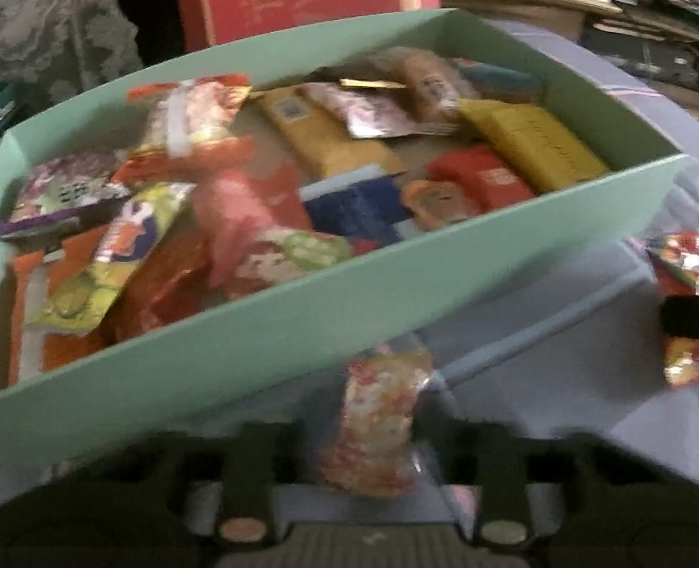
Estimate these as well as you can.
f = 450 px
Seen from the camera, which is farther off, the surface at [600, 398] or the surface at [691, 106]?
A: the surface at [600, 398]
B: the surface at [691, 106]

B

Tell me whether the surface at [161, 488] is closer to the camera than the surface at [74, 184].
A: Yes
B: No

A

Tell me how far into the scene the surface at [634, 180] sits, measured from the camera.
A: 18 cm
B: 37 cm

A

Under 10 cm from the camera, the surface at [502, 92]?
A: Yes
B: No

B

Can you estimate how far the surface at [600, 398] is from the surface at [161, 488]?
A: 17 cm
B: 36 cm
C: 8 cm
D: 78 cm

A

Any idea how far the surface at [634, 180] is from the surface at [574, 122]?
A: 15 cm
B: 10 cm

B

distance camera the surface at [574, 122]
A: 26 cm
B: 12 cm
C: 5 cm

A

